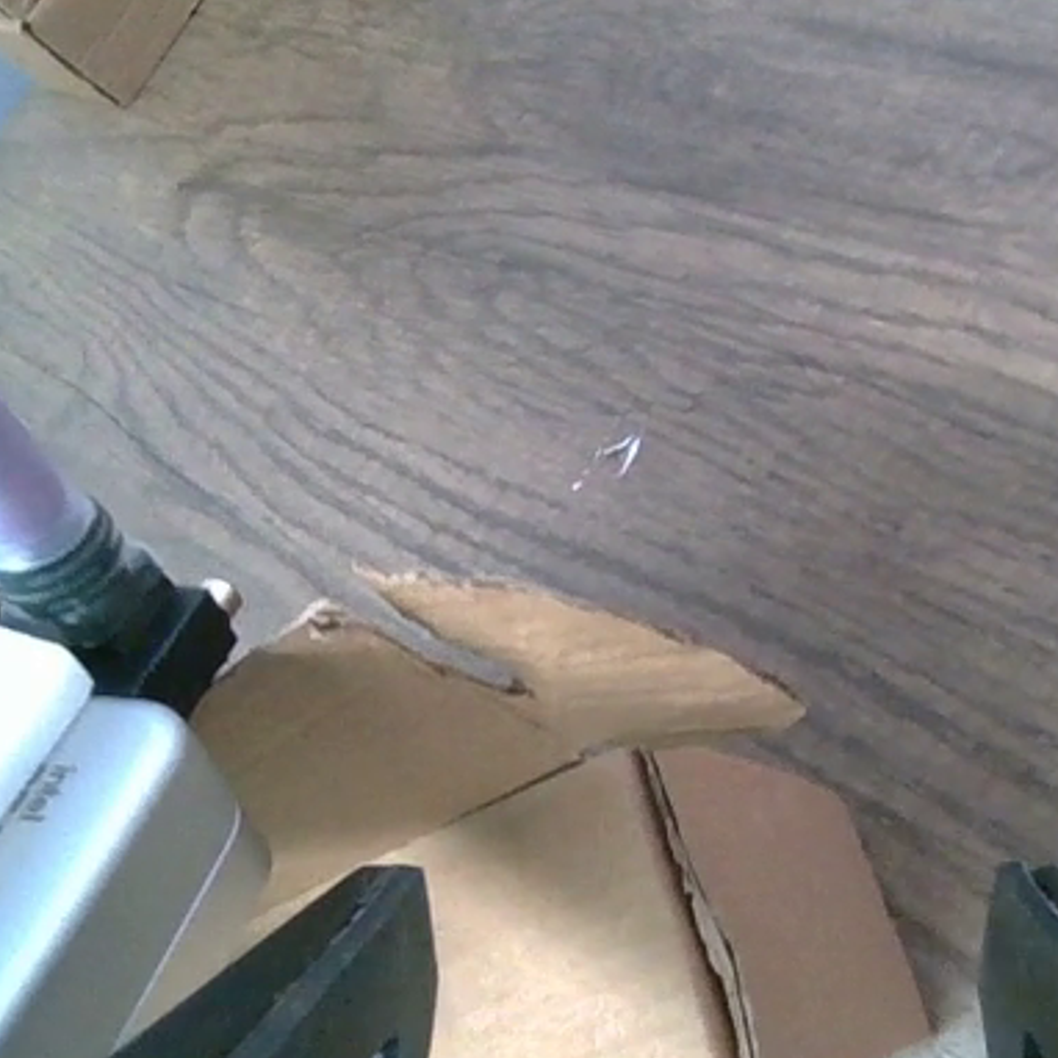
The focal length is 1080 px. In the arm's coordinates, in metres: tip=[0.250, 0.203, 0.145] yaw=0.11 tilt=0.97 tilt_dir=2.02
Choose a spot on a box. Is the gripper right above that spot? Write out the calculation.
Box: pixel (674, 956)
Going straight down, the gripper lands at: (1021, 1003)
Offset right in the picture ≈ -0.024 m
Offset up in the picture ≈ 0.002 m
Picture right, in the arm's axes = (cos(yaw), sin(yaw)) = (cos(0.11), sin(0.11)) = (0.994, 0.110)
Picture up, in the arm's axes = (-sin(yaw), cos(yaw)) = (-0.110, 0.994)
Move = offset right × picture right + offset up × picture up = -0.024 × (0.994, 0.110) + 0.002 × (-0.110, 0.994) = (-0.024, -0.001) m
Target = tip + move = (0.250, 0.203) + (-0.024, -0.001) = (0.226, 0.202) m
Length of the move = √((-0.024)² + (-0.001)²) = 0.024 m
Lined up (within 0.02 m)? 0.024 ≥ 0.02, so no
